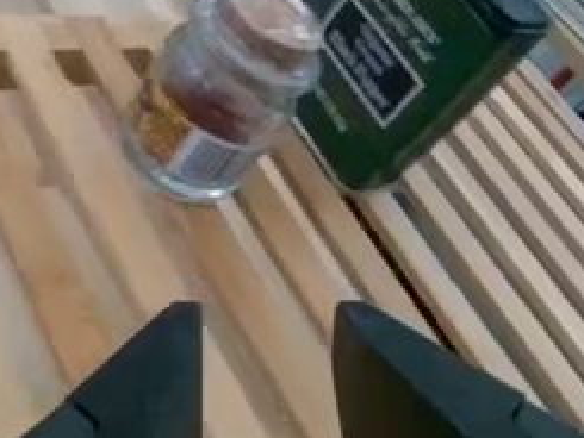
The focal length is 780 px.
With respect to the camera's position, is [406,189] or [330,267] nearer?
[330,267]

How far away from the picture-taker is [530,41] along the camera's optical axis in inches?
9.52

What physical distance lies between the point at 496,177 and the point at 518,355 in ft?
0.30

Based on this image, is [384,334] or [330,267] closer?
[384,334]

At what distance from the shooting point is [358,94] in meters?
0.27

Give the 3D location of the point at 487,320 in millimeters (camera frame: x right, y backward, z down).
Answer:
(68, -284, 36)

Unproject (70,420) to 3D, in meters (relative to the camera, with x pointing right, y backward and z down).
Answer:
(-0.020, -0.067, 0.018)

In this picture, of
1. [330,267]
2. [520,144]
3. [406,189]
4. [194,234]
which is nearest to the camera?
[194,234]

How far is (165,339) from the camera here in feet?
0.28

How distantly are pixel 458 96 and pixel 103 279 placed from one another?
0.12 meters

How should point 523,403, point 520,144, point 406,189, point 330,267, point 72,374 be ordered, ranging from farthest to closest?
1. point 520,144
2. point 406,189
3. point 330,267
4. point 72,374
5. point 523,403

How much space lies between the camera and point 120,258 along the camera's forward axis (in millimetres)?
203

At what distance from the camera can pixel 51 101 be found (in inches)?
8.79

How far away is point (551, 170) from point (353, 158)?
148mm

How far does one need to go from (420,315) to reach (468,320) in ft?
0.07

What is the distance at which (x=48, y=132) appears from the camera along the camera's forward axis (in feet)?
0.71

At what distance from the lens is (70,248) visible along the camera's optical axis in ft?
0.64

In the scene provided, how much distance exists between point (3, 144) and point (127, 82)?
0.184ft

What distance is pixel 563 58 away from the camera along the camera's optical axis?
113.9 cm

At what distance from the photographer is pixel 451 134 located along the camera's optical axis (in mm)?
350

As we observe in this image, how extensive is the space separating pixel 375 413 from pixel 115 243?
127 mm

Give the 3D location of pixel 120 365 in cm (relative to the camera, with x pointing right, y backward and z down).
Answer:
(-1.8, -7.9, 1.5)

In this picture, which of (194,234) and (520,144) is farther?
(520,144)
